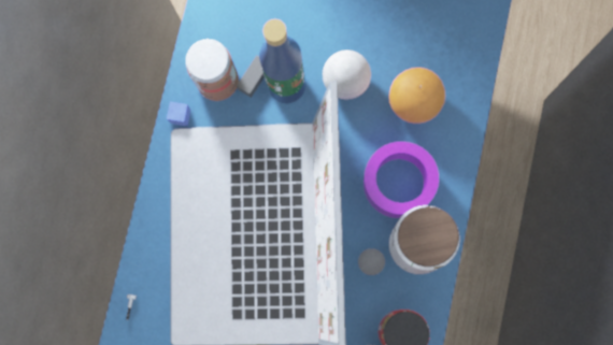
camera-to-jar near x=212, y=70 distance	108.6 cm
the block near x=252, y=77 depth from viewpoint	116.4 cm
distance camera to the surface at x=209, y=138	116.0 cm
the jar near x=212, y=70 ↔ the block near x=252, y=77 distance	9.4 cm
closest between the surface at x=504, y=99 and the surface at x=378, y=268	The surface at x=378, y=268
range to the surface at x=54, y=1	129.2 cm
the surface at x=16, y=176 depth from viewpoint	127.7 cm
